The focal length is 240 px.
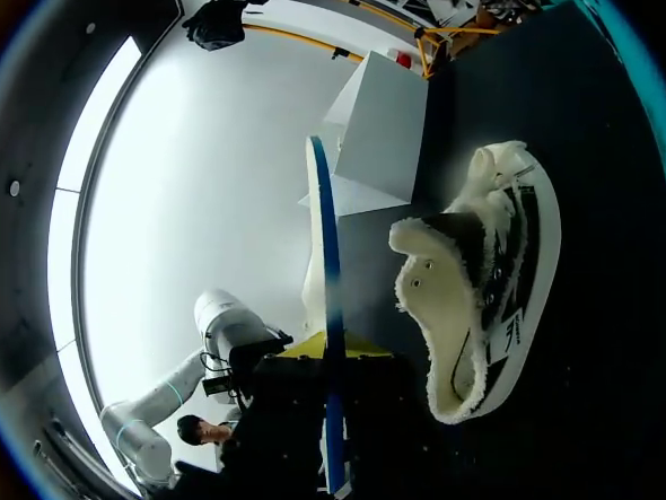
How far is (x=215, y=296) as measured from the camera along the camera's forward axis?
37.1 centimetres

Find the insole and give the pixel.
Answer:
[325,261]

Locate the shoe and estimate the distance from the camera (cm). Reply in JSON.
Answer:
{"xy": [481, 284], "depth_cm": 11.6}

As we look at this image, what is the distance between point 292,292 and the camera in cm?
161.2

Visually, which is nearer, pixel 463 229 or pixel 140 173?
pixel 463 229

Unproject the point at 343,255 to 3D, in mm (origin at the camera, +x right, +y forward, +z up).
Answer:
(28, 626, -15)

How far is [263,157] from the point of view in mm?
1451

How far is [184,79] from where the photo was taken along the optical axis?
1166 mm

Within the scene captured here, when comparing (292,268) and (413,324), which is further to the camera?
(292,268)

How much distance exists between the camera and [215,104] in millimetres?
1288

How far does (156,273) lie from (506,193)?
1.767 meters

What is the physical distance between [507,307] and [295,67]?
1.970 m

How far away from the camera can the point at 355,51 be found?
1614 mm

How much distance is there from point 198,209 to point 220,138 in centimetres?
50.1

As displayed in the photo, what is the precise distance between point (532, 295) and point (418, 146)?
0.336m

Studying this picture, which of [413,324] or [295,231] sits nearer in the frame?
[413,324]

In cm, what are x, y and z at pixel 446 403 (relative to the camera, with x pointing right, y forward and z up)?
(10.3, 16.6, -14.1)

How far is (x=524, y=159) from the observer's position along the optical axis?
0.136 metres

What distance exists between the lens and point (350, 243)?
0.605 m
